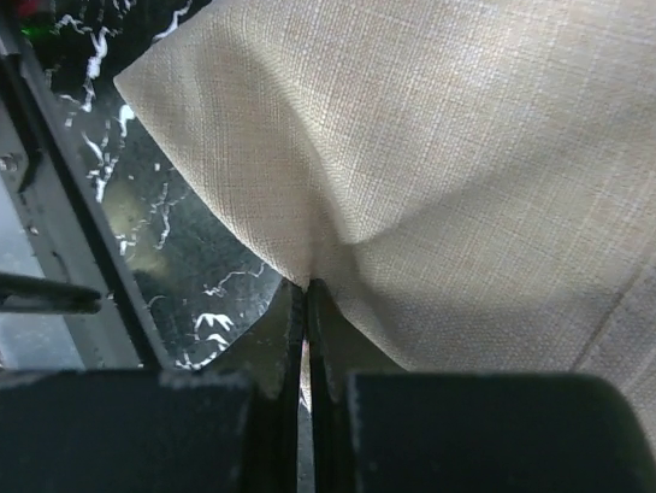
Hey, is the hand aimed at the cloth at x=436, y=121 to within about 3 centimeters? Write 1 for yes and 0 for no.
0
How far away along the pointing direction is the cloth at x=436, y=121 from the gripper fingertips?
Around 0.008 meters to go.
